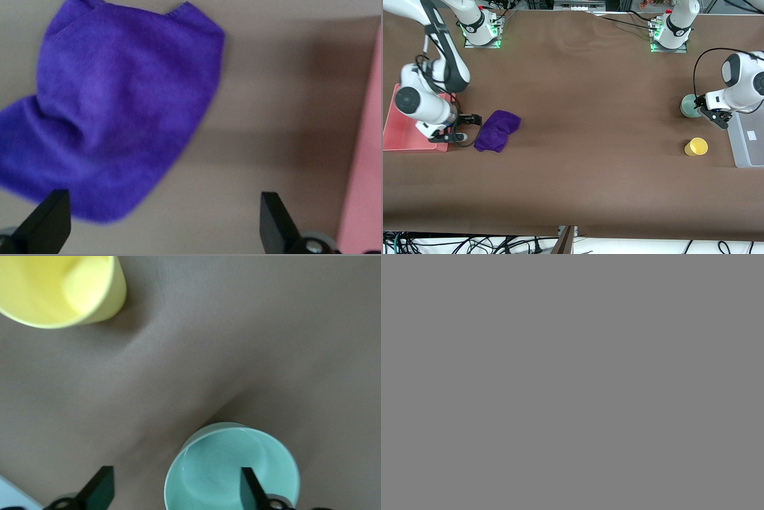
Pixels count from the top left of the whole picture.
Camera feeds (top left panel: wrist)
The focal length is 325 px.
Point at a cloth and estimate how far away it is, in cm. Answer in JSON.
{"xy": [113, 120], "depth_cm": 25.6}
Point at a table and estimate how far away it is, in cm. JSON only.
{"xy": [162, 225], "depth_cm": 31.5}
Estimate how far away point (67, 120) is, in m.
0.265
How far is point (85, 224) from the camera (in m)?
0.315
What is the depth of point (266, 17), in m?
0.261
